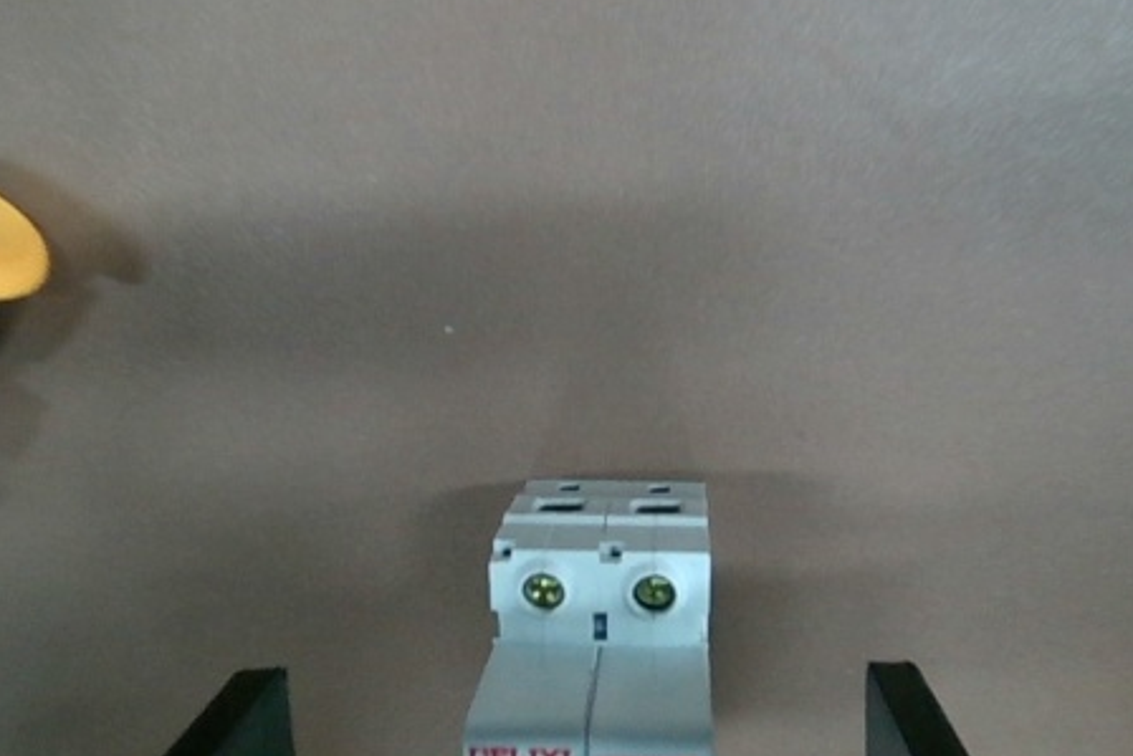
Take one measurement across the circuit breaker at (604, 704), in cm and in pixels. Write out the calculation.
Real size ~ 3.6 cm
Endpoints: (471, 704), (711, 704)
Apparent size = 711 - 471 = 240 px
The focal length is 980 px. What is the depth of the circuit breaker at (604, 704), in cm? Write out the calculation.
Depth = focal length * real size / apparent size = 980 * 3.6 / 240 = 14.7 cm
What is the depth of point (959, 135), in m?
0.18
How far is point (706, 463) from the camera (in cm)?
19.4
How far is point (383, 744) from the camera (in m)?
0.21
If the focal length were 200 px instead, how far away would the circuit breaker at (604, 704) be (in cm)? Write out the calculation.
Depth = focal length * real size / apparent size = 200 * 3.6 / 240 = 3.0 cm
